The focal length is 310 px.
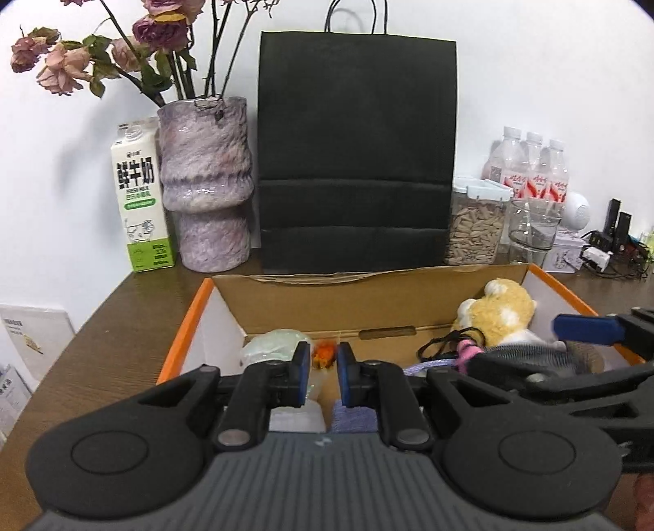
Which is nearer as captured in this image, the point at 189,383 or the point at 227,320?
the point at 189,383

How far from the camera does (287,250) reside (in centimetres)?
40.6

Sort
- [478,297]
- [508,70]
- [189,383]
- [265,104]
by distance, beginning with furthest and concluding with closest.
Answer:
[508,70] → [265,104] → [478,297] → [189,383]

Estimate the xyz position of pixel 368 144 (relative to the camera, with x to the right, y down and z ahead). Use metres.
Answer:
(0.055, -0.161, 0.354)

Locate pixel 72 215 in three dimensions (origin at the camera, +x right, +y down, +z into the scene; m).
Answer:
(-0.529, -0.123, 0.473)

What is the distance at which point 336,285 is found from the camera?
0.269m

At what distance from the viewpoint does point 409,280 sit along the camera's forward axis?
272 mm

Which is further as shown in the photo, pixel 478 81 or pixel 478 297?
pixel 478 81

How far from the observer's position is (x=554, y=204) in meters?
0.451

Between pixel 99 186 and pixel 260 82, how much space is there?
15.29 inches

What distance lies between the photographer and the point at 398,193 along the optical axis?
381 millimetres

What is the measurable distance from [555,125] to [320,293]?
592 mm

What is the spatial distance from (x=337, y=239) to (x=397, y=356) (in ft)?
0.618

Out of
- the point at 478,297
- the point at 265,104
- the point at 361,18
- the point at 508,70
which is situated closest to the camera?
the point at 478,297

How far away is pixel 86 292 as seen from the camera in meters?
0.555

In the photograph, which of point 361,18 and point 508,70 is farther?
point 508,70

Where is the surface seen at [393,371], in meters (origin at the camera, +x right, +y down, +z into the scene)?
(0.023, 0.032, 0.094)

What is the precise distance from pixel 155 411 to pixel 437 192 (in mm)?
395

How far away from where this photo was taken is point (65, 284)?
54.3 cm

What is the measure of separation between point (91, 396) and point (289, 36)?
450mm

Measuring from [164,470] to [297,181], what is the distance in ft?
1.187

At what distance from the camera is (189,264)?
0.420 m

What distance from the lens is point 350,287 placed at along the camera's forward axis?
0.888 feet
